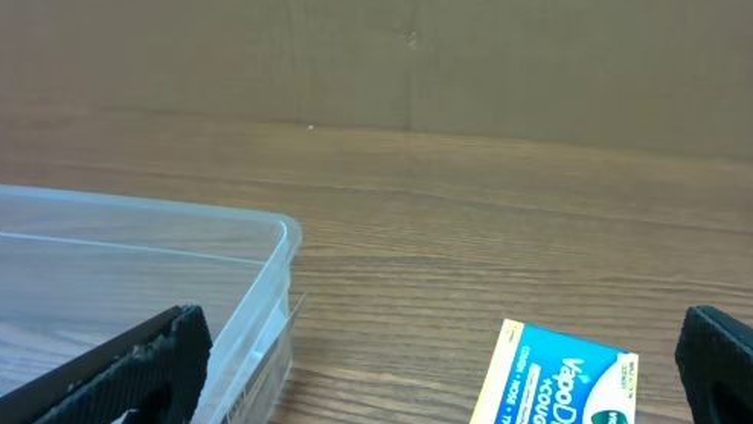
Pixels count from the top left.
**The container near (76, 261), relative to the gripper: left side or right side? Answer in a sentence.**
The lateral correction needed for the container near (76, 261) is to the left.

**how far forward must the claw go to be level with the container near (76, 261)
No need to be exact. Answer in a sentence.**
The fingertips would draw level with the container near (76, 261) after a forward move of 19 centimeters.

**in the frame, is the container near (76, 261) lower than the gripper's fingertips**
No.

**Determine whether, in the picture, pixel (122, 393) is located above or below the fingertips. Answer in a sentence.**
Pixel (122, 393) appears below the fingertips in the picture.

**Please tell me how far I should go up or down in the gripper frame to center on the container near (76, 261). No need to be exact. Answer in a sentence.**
The up/down offset of the container near (76, 261) from the tool axis, in the tool frame, is 13 centimeters down.

